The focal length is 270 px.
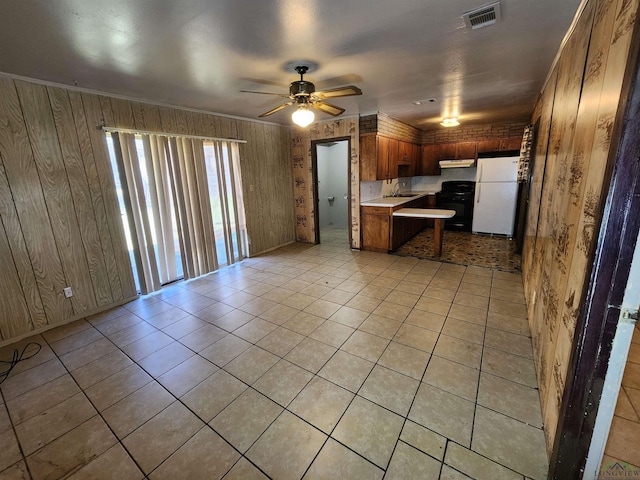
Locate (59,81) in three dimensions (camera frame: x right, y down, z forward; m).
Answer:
(-2.56, -1.56, 2.64)

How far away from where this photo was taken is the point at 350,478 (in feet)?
4.45

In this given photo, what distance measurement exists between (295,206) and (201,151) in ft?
7.63

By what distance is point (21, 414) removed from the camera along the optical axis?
181 centimetres

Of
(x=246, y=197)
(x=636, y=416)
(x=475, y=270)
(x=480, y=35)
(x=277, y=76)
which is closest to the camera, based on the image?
(x=636, y=416)

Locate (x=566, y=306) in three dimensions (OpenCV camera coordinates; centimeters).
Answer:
(124, 33, 135)

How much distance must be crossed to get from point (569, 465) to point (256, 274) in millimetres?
3708

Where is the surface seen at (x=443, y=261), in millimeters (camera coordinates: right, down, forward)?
(2017, 351, 4383)

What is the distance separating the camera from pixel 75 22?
1683 millimetres

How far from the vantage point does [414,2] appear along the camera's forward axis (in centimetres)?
163

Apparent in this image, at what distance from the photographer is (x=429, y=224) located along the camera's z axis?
22.9 ft

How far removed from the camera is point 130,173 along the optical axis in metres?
3.31

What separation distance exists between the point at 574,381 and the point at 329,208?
270 inches

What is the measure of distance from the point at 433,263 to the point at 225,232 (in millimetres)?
3481

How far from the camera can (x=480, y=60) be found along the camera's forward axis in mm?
2518

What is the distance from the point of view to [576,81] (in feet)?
5.48

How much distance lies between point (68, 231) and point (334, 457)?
11.1ft

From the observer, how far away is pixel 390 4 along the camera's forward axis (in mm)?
1634

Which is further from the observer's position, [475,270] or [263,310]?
[475,270]

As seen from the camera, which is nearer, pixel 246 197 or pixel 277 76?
pixel 277 76

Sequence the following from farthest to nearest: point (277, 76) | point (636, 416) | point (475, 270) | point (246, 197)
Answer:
1. point (246, 197)
2. point (475, 270)
3. point (277, 76)
4. point (636, 416)

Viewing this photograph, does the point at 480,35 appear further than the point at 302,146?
No

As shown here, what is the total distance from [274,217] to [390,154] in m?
2.61
